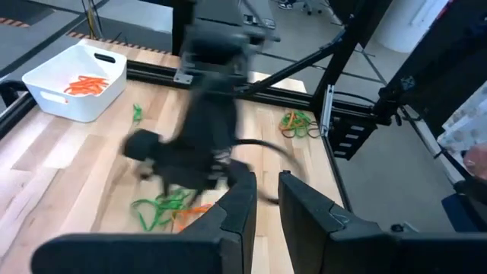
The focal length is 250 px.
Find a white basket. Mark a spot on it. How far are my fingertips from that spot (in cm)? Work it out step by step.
Where the fingertips would meet: at (268, 182), depth ~ 11.0 cm
White basket: at (85, 60), depth ~ 64.8 cm
Forward = object depth - fingertip depth = 64.8 - 11.0 = 53.8 cm
Right of the fingertips ~ -43.5 cm
Down from the fingertips ~ -22.9 cm
Distance = sqrt(forward**2 + right**2 + down**2) = sqrt(53.8**2 + (-43.5)**2 + (-22.9)**2) = 72.9 cm
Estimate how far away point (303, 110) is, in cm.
78.9
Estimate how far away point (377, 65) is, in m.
3.577
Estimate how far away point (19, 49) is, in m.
2.056
